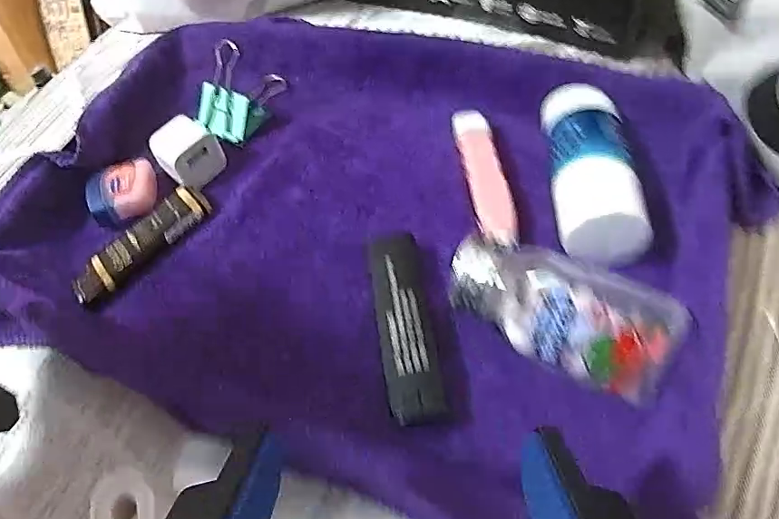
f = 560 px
Question: The flat black ribbed case @ (x=410, y=328) doesn't move. Which direction in the frame, up or down, does the dark tube have to travel to reach it?
Answer: down

Question: Does the teal binder clip need to be pushed right or left to be horizontally centred in the photo?
Answer: right

Question: Judging by the image, which way, down or up, should the small round blue tin @ (x=122, y=191) go to reach the flat black ribbed case @ (x=410, y=328)?
Answer: down

Question: Left or right: which way does the pink slim bar travel to reach the teal binder clip in this shot?
Answer: left

Question: To get the teal binder clip over to the flat black ribbed case @ (x=410, y=328), would it have to go right or left in the image?
Answer: right

Question: If the robot picked up the pink slim bar, which horizontal direction would it need to carry it to reach the small round blue tin @ (x=122, y=191)?
Answer: left

Question: one word, left or right: which side of the dark tube is the white bottle on in the picture?
Answer: right

